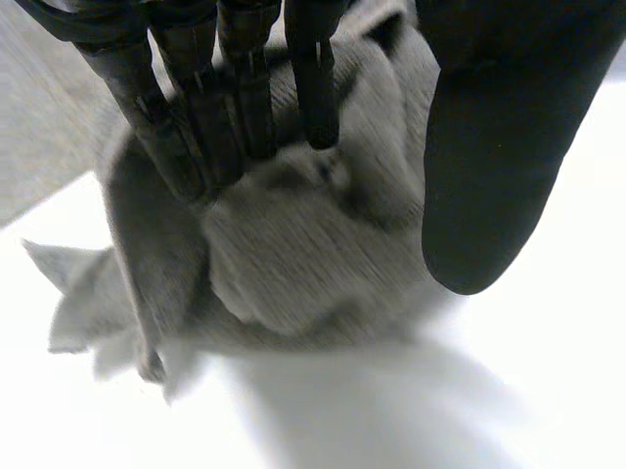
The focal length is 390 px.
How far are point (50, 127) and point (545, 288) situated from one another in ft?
2.36

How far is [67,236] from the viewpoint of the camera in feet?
1.70

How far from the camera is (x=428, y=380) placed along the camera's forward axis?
0.29 meters

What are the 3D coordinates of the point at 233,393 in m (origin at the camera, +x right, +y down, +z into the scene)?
(-0.068, 0.131, 0.321)

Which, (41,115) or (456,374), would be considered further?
(41,115)

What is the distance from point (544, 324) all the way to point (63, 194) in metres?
0.68

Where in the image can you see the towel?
(284,264)

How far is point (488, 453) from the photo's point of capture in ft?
0.84

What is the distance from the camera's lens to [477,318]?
31.4 centimetres

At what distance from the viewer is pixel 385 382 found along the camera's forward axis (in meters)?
0.30

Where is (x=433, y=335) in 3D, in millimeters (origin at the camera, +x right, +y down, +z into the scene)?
(98, 80, 314)

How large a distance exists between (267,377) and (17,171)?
558 millimetres

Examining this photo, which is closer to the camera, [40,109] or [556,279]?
[556,279]

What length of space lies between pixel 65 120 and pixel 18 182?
0.12m

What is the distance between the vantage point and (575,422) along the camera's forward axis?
256 millimetres

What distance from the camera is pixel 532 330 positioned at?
298 mm

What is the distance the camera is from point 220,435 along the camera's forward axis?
0.995 feet

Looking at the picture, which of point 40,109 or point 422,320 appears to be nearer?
point 422,320
